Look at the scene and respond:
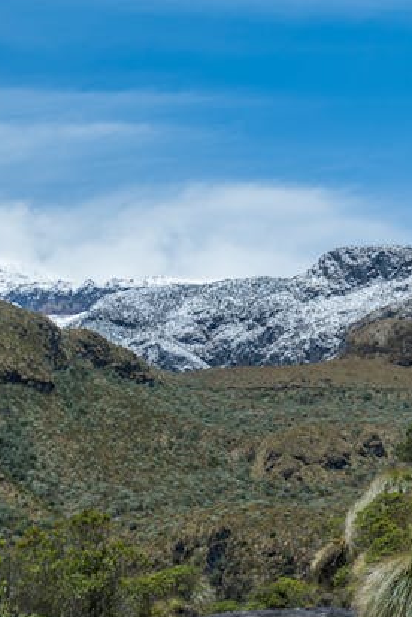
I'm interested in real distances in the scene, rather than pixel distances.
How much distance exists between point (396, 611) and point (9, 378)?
65841 millimetres

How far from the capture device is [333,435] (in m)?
75.8

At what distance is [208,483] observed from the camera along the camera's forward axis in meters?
66.4

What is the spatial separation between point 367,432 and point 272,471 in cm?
1154

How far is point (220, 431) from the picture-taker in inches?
3110

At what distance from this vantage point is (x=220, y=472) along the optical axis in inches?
2728

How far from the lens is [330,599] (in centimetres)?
3041

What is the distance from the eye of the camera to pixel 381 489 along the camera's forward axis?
26468 millimetres

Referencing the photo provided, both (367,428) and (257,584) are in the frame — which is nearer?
(257,584)

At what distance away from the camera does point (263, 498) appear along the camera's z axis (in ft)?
206

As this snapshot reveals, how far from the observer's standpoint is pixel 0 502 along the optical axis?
57170mm

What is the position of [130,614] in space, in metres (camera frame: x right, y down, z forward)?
(-1.58, 6.47, 18.37)

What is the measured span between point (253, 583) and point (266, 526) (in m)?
5.72

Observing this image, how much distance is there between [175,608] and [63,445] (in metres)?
37.5

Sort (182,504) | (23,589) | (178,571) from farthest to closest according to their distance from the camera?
(182,504), (178,571), (23,589)

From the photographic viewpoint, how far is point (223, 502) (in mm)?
60186

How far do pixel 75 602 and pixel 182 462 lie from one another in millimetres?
54195

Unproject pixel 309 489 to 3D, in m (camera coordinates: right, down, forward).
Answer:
(7.88, 13.77, 65.56)

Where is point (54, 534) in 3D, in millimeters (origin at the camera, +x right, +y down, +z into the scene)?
(-2871, 4306, 16721)

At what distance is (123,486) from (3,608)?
171ft

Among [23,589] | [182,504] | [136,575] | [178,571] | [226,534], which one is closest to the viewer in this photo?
[23,589]

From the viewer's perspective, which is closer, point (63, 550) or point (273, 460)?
point (63, 550)

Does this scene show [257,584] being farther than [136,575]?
Yes
